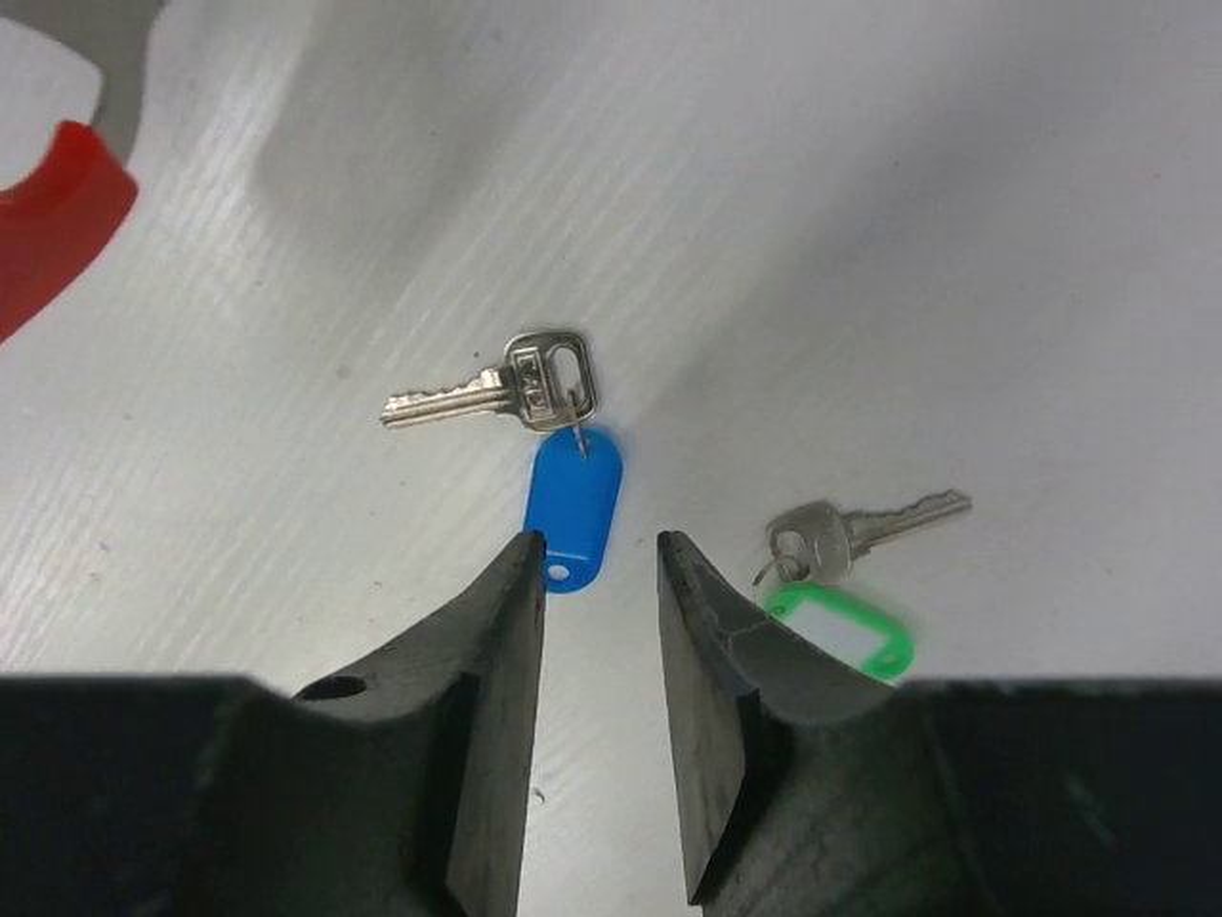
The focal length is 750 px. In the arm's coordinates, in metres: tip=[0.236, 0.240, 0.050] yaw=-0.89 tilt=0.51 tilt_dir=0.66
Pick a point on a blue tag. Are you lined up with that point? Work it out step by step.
Blue tag: pixel (575, 488)
Spot straight below the gripper: (600, 475)
Offset right in the image ≈ -0.006 m
Offset up in the image ≈ -0.003 m
Image right, in the arm's axes = (cos(yaw), sin(yaw)) = (cos(-0.89), sin(-0.89)) = (0.629, -0.777)
Image up, in the arm's axes = (-sin(yaw), cos(yaw)) = (0.777, 0.629)
Move = offset right × image right + offset up × image up = -0.006 × (0.629, -0.777) + (-0.003) × (0.777, 0.629) = (-0.006, 0.003) m
Target = tip + move = (0.236, 0.240) + (-0.006, 0.003) = (0.230, 0.243) m
Length of the move = √((-0.006)² + 0.003²) = 0.007 m
Lined up (within 0.02 m)? 0.007 < 0.02, so yes
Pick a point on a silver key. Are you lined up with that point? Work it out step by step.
Silver key: pixel (524, 386)
Spot straight below the gripper: (600, 475)
Offset right in the image ≈ -0.018 m
Offset up in the image ≈ 0.022 m
Image right, in the arm's axes = (cos(yaw), sin(yaw)) = (cos(-0.89), sin(-0.89)) = (0.629, -0.777)
Image up, in the arm's axes = (-sin(yaw), cos(yaw)) = (0.777, 0.629)
Move = offset right × image right + offset up × image up = -0.018 × (0.629, -0.777) + 0.022 × (0.777, 0.629) = (0.006, 0.028) m
Target = tip + move = (0.236, 0.240) + (0.006, 0.028) = (0.242, 0.268) m
Length of the move = √(0.006² + 0.028²) = 0.029 m
Lined up (within 0.02 m)? 0.029 ≥ 0.02, so no
